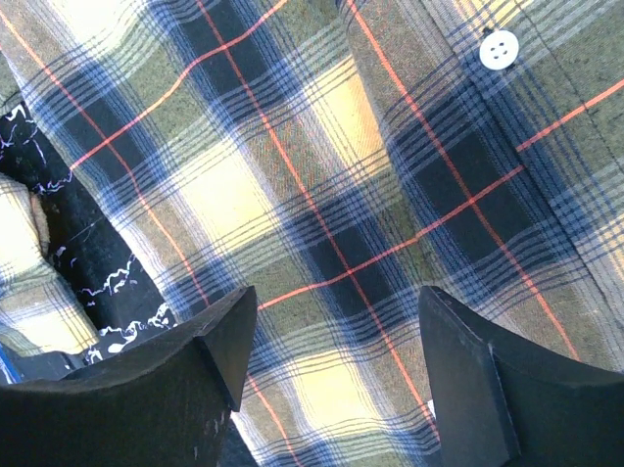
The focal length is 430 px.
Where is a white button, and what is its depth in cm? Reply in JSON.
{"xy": [499, 46], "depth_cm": 14.3}
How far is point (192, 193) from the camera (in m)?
0.25
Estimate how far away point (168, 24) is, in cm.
22.1
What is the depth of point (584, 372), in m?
0.07
